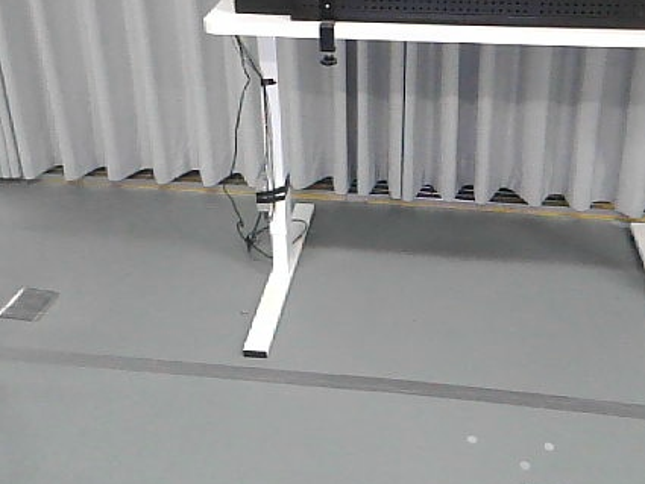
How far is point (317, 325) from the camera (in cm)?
194.6
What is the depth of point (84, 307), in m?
2.054
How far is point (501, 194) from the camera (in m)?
2.413
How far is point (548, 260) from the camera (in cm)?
222.2
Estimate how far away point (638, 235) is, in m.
2.292
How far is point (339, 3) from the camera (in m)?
1.487
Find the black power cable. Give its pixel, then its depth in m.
(249, 72), 2.280 m
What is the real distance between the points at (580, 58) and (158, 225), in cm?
140.1
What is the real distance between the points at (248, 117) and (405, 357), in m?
0.918
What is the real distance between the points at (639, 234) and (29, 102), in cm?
203.7
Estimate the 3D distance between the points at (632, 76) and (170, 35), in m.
1.412
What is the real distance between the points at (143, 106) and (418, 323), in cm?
120.0
